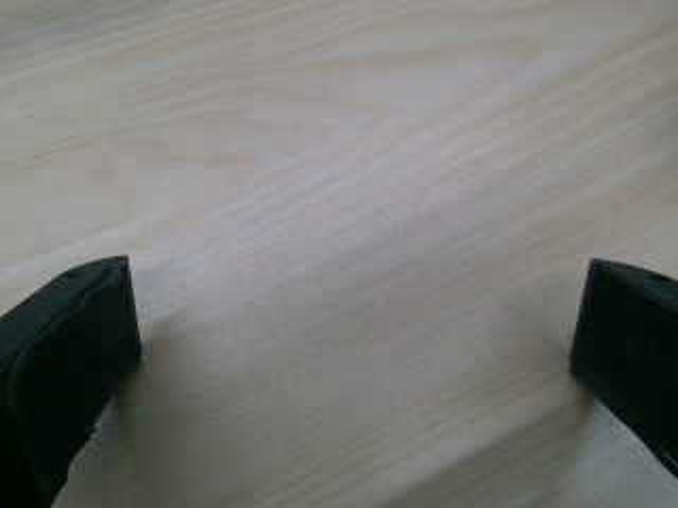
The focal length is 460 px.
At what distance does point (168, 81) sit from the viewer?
0.131 metres

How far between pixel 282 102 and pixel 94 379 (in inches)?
3.51

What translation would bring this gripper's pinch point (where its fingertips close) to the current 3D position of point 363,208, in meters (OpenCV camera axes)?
(0.003, -0.019, 0.001)

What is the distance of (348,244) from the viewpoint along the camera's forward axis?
0.111m

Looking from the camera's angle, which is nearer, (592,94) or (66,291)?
(66,291)

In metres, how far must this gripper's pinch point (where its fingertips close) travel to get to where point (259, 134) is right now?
0.048

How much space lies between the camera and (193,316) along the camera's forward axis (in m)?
0.100

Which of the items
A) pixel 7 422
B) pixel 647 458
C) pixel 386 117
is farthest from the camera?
pixel 386 117

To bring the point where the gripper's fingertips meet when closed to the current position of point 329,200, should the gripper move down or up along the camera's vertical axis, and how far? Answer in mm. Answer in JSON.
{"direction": "up", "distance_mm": 21}

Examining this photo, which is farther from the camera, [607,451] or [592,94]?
[592,94]

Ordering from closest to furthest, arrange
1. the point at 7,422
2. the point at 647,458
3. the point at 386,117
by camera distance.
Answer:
the point at 7,422 → the point at 647,458 → the point at 386,117

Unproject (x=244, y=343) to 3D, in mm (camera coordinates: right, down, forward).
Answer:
(-20, 19, 98)

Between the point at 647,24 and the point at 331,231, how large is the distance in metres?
0.127

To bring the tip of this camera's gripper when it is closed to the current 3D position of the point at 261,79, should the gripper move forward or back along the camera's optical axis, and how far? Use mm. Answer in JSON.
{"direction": "forward", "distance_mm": 19}

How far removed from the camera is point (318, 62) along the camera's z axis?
0.137 m

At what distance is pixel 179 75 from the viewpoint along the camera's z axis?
5.21 inches

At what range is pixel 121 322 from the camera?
0.259ft

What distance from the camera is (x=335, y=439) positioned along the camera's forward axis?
0.299ft

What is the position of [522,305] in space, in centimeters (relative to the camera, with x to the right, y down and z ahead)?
(4.1, 1.2, 10.6)

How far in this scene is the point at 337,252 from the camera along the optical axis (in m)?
0.109

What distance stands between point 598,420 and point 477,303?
3.3 cm

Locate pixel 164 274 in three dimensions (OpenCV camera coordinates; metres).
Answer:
(-0.041, 0.005, 0.104)

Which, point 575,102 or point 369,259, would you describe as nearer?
point 369,259

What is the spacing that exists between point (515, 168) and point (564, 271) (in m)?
0.030

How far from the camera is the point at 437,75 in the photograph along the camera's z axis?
13.7cm

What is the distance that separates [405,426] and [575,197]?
7.3 centimetres
